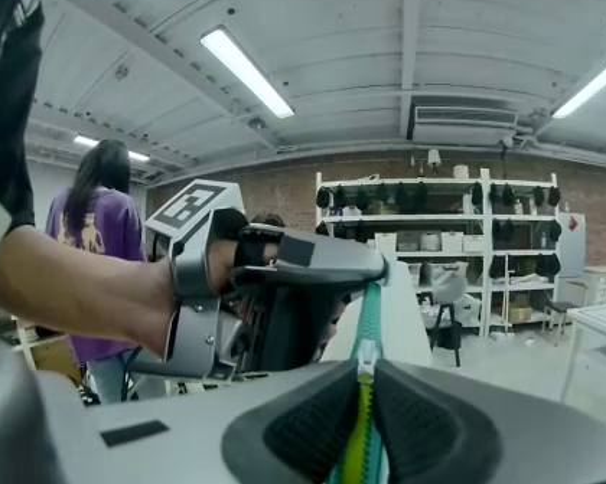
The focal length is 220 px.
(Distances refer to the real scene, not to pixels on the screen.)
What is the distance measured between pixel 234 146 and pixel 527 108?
4.724 m

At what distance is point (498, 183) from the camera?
72.88 inches

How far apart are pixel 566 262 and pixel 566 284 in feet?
0.981

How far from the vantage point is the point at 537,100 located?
1395mm

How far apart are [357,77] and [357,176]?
1.474 metres

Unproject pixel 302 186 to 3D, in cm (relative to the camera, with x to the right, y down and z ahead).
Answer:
(-3.0, -92.1, 364.0)

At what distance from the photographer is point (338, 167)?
3.397 m

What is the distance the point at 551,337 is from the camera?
133.6 cm

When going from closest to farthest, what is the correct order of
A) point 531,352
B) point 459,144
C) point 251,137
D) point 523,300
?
point 531,352, point 523,300, point 459,144, point 251,137

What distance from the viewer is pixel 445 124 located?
7.141 ft

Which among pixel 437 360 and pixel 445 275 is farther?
pixel 445 275

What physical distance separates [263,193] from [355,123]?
195.3 cm

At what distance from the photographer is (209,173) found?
4441 mm

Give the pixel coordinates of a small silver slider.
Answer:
[365,355]

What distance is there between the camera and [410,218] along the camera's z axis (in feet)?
7.539

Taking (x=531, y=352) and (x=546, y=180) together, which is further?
(x=546, y=180)

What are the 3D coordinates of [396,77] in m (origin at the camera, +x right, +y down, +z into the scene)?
(0.906, -1.858, 1.946)

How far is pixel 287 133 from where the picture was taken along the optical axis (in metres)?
3.517
